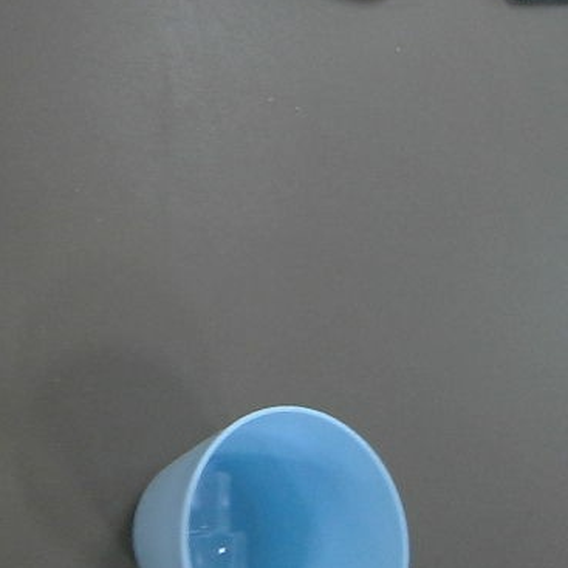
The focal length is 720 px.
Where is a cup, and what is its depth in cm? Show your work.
Position in the image: (270, 514)
Edge pixels: (138, 502), (401, 502)
Size in pixels = 401 - 138 = 263 px
Real size ≈ 9.5 cm
Distance from the camera = focal length * real size / size in pixels = 720 * 9.5 / 263 = 26.0 cm
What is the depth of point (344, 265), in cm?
34.5
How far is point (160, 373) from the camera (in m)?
0.30
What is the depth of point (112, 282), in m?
0.31
